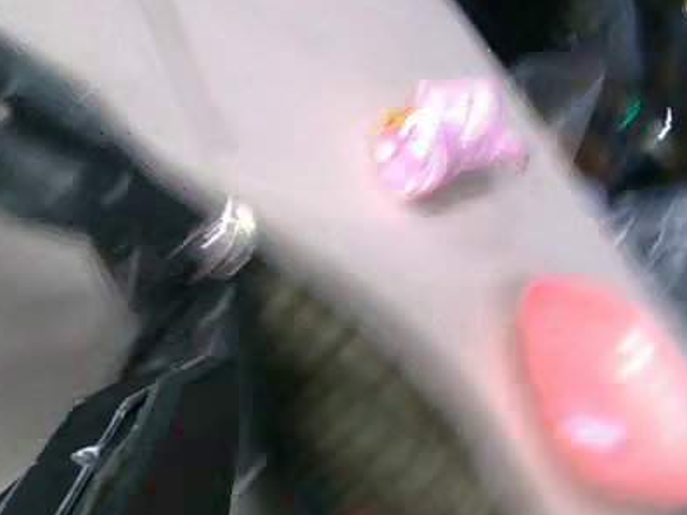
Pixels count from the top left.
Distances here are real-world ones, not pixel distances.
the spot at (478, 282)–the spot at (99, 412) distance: 15 in
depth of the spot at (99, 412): 3 in
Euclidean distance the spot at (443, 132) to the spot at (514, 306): 5 in
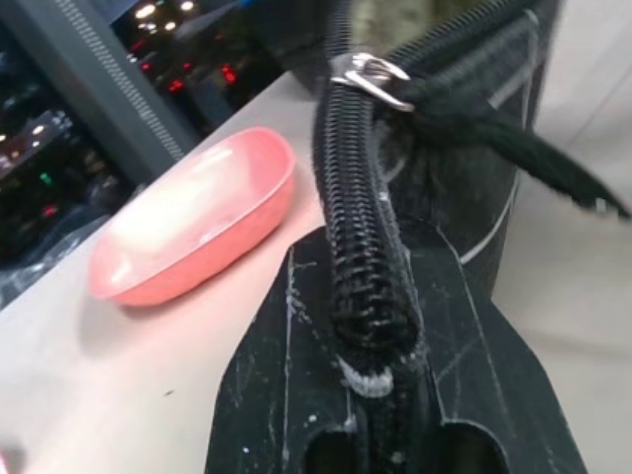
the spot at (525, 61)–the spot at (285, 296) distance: 3 in
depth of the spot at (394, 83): 4 in
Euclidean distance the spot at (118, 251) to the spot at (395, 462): 15 in
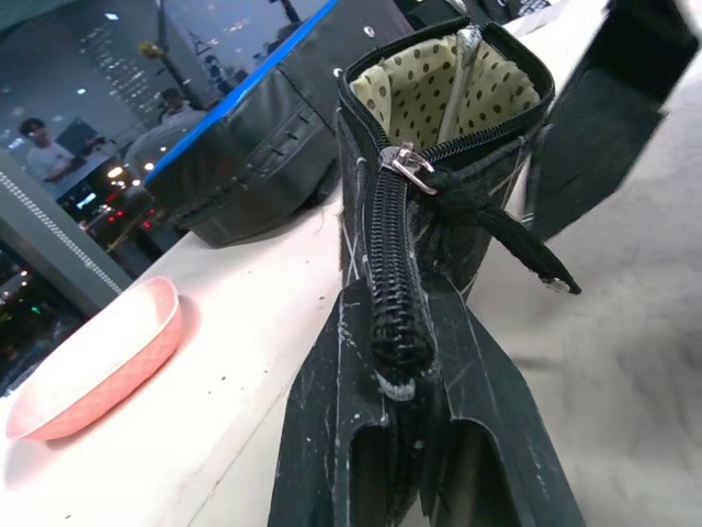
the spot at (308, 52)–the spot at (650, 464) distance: 16 in
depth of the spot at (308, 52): 16 in
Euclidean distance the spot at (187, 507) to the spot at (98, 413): 6 in
